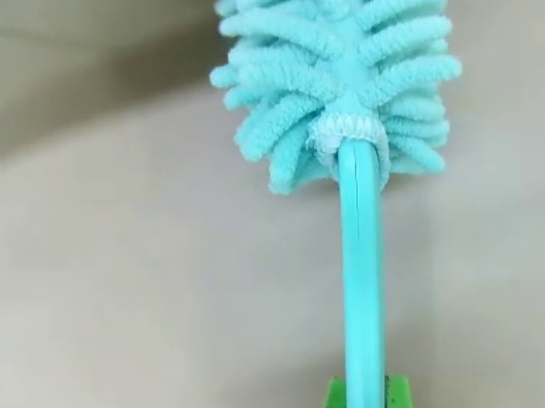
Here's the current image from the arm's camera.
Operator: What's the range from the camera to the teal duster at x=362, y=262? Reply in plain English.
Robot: About 4.7 inches.
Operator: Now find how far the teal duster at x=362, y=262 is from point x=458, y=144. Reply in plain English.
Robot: Looks like 5.4 inches.
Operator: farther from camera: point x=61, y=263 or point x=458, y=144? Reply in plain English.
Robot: It would be point x=61, y=263.
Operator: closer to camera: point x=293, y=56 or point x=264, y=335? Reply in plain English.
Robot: It's point x=293, y=56.
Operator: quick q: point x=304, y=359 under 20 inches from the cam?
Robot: Yep
